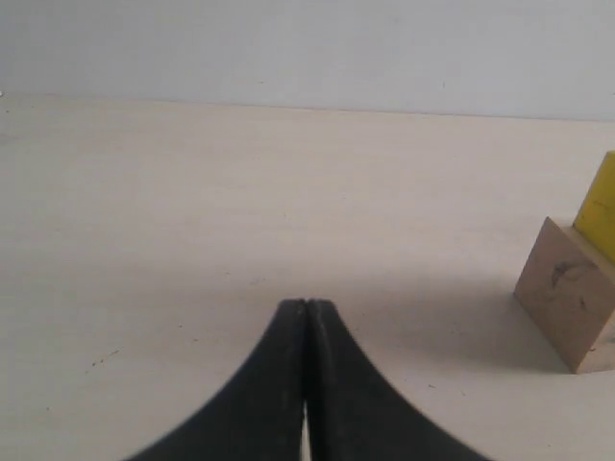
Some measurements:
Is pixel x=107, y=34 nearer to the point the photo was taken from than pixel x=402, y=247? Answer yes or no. No
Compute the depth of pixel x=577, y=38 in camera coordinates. Around 62.9 centimetres
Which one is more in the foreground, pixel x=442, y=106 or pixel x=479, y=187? Pixel x=479, y=187
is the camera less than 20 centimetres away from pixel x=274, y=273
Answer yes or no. No
